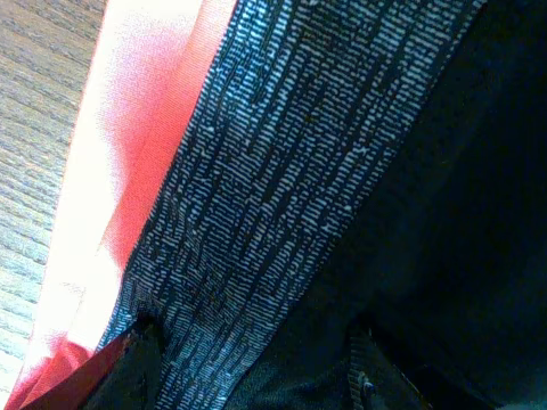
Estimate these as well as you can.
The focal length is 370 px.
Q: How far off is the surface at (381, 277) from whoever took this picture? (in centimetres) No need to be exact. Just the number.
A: 9
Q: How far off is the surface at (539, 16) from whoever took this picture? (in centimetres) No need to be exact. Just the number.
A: 7
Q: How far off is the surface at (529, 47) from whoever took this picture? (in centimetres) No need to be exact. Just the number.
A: 8
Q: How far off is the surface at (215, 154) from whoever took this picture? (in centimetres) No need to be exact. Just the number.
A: 8
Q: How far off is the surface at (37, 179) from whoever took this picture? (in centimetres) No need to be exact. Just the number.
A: 9
